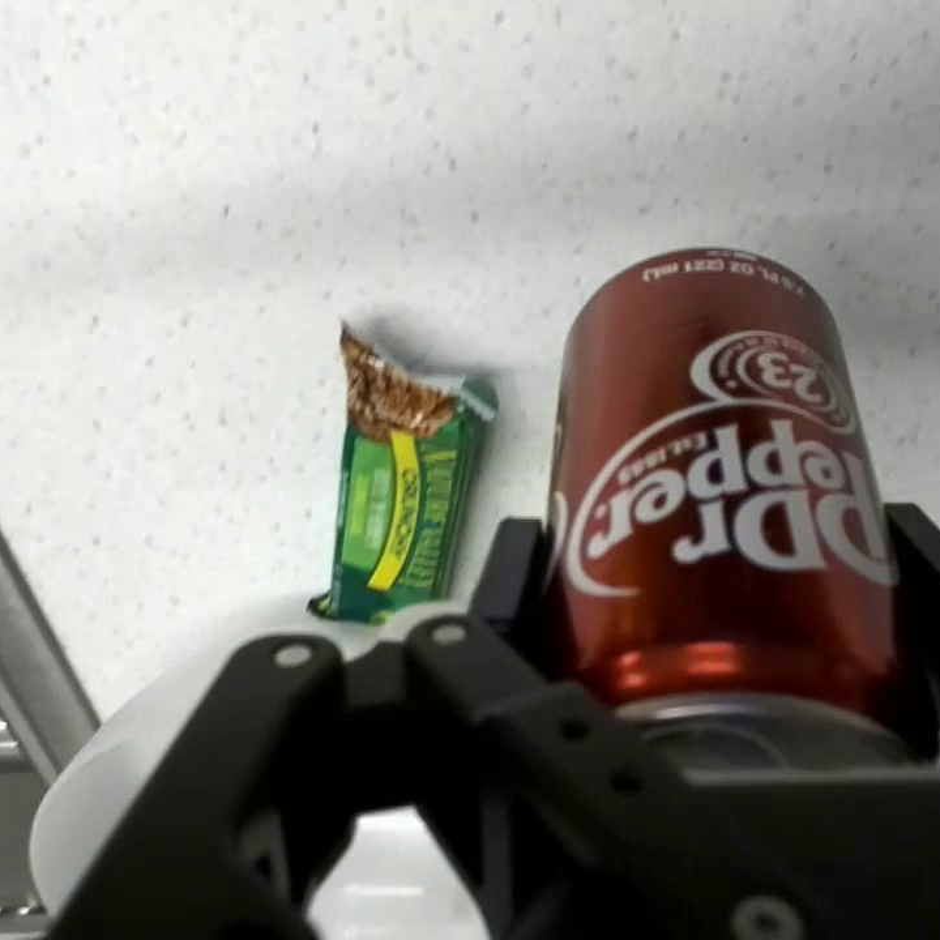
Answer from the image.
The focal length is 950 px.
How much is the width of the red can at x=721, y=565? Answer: Just about 5.2 centimetres.
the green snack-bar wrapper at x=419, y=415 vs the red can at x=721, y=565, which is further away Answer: The green snack-bar wrapper is more distant.
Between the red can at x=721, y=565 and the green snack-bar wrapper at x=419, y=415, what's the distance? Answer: It comes to 18.5 centimetres.
